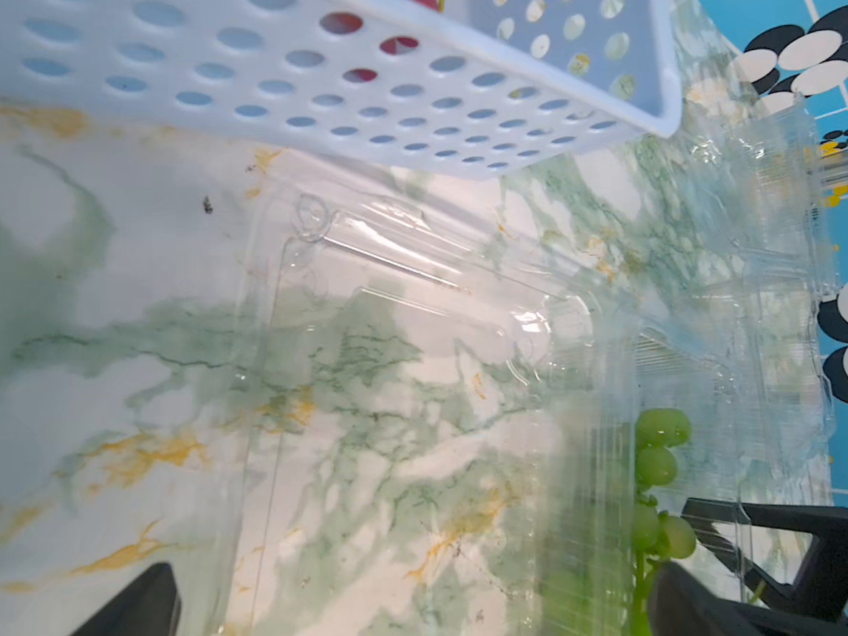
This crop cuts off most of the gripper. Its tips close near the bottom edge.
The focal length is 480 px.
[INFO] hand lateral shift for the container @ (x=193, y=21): 4.0 cm left
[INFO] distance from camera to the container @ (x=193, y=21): 9.0 cm
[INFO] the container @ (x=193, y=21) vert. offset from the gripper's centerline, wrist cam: 9.4 cm up
